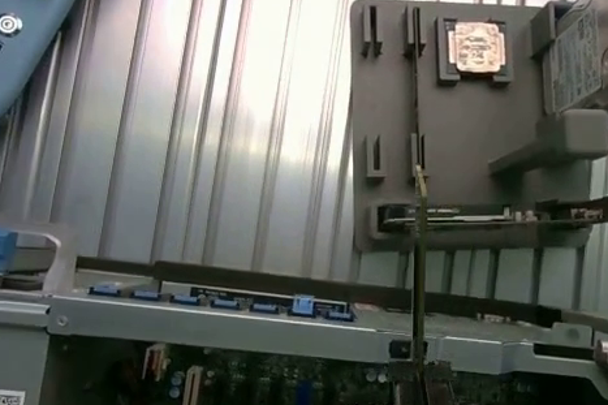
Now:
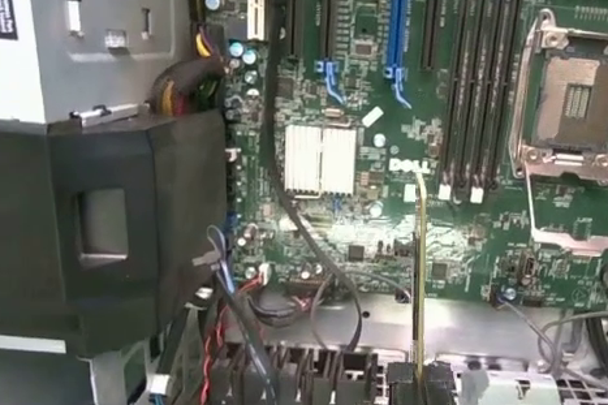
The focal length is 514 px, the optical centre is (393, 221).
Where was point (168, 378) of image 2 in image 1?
out of view
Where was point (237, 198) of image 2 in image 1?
out of view
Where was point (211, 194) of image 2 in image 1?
out of view
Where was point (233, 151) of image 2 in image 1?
out of view
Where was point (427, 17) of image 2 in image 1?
out of view
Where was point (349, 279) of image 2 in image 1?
out of view
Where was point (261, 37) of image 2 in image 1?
out of view
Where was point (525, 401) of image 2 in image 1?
out of view
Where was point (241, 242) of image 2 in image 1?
out of view
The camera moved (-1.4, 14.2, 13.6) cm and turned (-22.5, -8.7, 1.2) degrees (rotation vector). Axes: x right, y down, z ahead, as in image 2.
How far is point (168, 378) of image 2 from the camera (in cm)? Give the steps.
Same point in image 1: out of view, so can't triangulate
Estimated depth: about 29.6 cm
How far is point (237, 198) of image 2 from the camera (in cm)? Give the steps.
Same point in image 1: out of view, so can't triangulate
Estimated depth: about 34.1 cm
